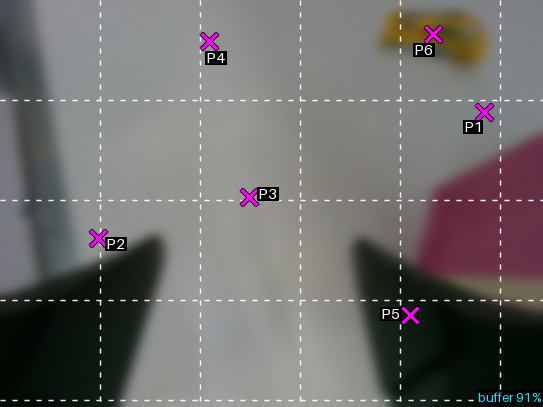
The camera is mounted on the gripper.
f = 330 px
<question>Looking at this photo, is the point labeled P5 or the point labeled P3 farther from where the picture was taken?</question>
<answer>The point labeled P3, by depth.</answer>
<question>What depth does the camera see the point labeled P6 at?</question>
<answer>Approximately 401 millimeters.</answer>
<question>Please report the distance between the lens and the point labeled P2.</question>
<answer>364 millimeters.</answer>
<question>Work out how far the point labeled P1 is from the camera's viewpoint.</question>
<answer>Roughly 408 millimeters.</answer>
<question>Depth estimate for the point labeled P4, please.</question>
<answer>That's 424 millimeters.</answer>
